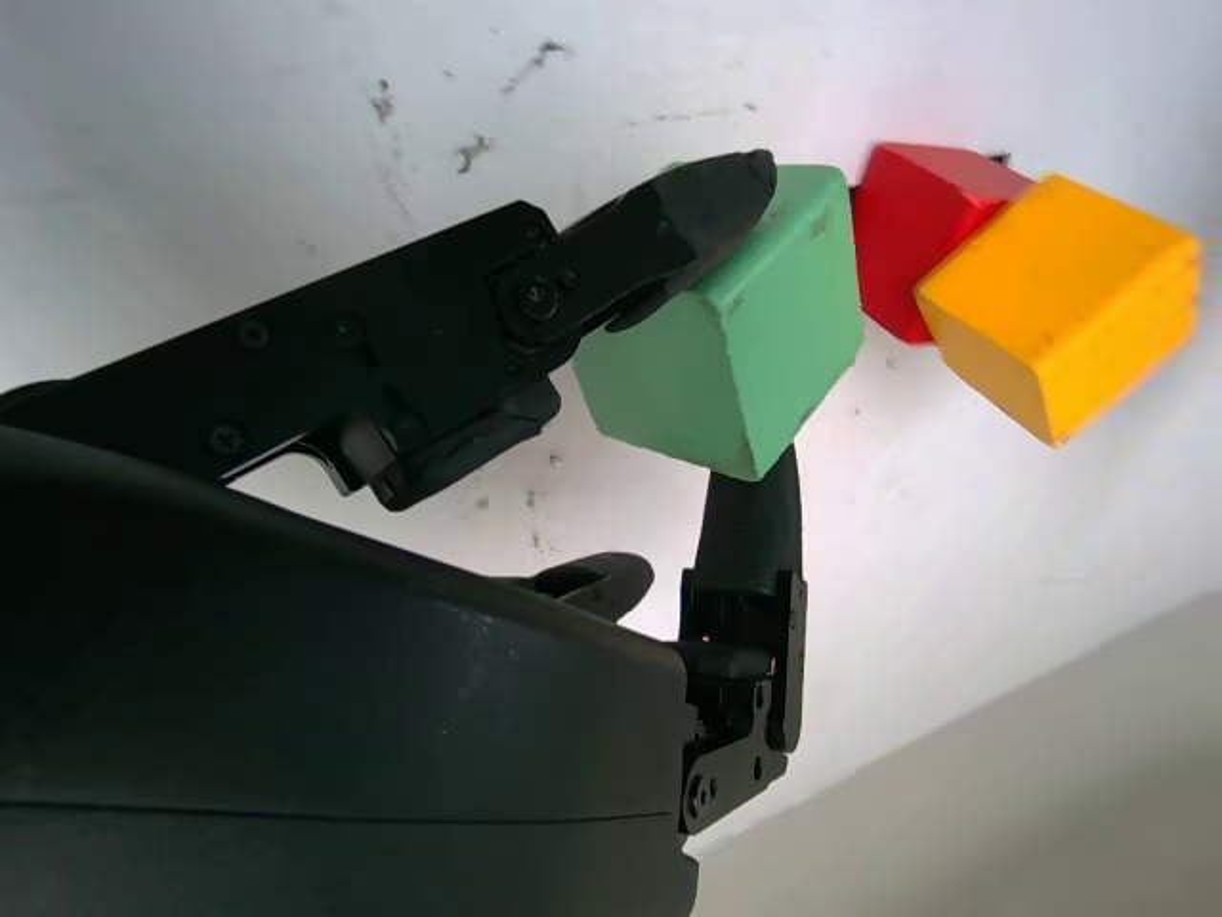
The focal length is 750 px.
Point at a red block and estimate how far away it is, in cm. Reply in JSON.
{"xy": [923, 199], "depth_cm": 22.0}
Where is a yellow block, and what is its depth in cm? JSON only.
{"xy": [1058, 306], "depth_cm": 18.8}
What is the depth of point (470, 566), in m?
0.289
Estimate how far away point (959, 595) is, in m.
0.516
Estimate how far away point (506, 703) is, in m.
0.070
